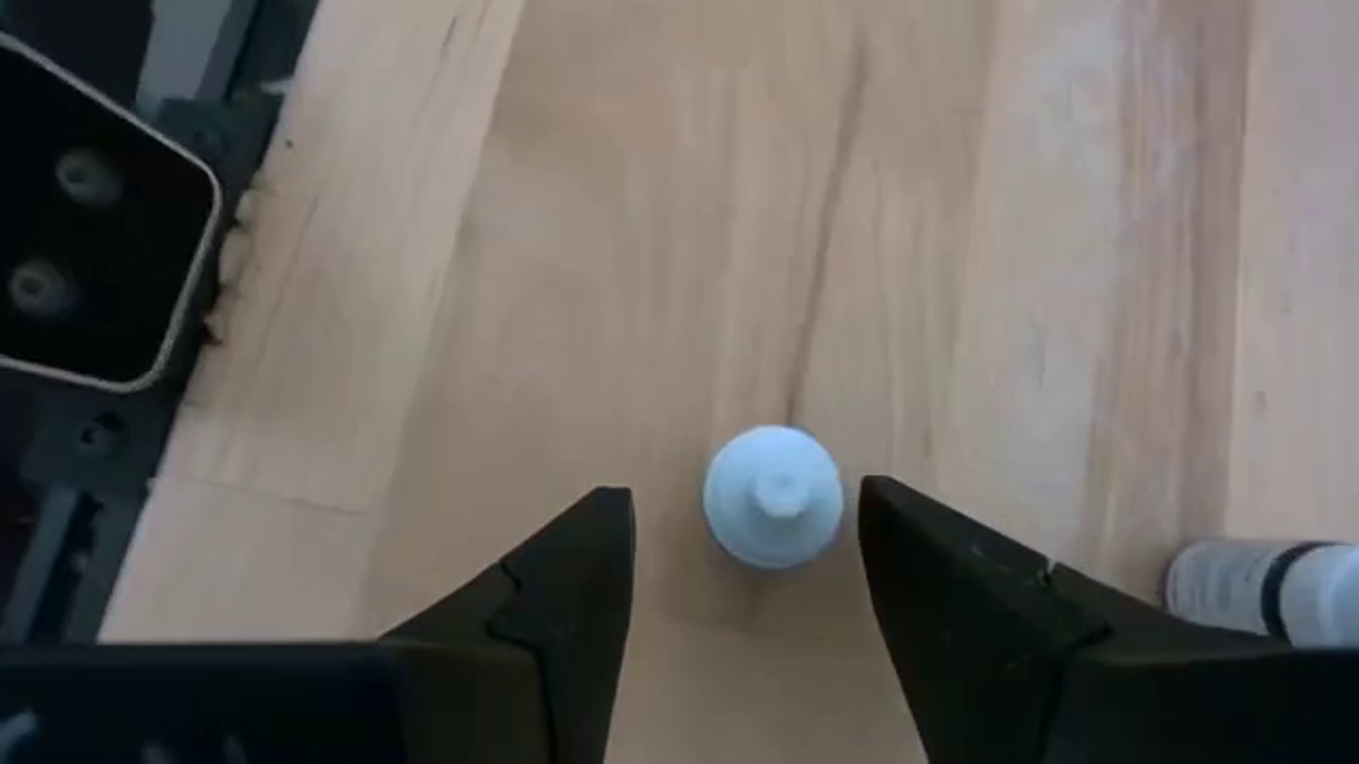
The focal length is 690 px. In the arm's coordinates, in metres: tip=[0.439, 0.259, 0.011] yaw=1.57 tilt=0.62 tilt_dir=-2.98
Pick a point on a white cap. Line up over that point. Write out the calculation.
White cap: at (1319, 595)
Going straight down, the gripper lands at: (749, 503)
Error right in the picture ≈ 0.069 m
Error up in the picture ≈ -0.013 m
Picture right, in the arm's axes = (cos(yaw), sin(yaw)) = (cos(1.57), sin(1.57)) = (0.001, 1.000)
Picture up, in the arm's axes = (-sin(yaw), cos(yaw)) = (-1.000, 0.001)
Move = error right × picture right + error up × picture up = 0.069 × (0.001, 1.000) + (-0.013) × (-1.000, 0.001) = (0.013, 0.069) m
Target = tip + move = (0.439, 0.259) + (0.013, 0.069) = (0.452, 0.328) m
Distance to move = √(0.013² + 0.069²) = 0.070 m
Lined up already (within 0.02 m)? 0.070 ≥ 0.02, so no
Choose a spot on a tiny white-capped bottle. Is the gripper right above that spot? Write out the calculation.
Tiny white-capped bottle: at (1262, 586)
Going straight down, the gripper lands at: (749, 503)
Error right in the picture ≈ 0.068 m
Error up in the picture ≈ -0.013 m
Picture right, in the arm's axes = (cos(yaw), sin(yaw)) = (cos(1.57), sin(1.57)) = (0.001, 1.000)
Picture up, in the arm's axes = (-sin(yaw), cos(yaw)) = (-1.000, 0.001)
Move = error right × picture right + error up × picture up = 0.068 × (0.001, 1.000) + (-0.013) × (-1.000, 0.001) = (0.013, 0.068) m
Target = tip + move = (0.439, 0.259) + (0.013, 0.068) = (0.452, 0.327) m
Distance to move = √(0.013² + 0.068²) = 0.069 m
Lined up (within 0.02 m)? 0.069 ≥ 0.02, so no
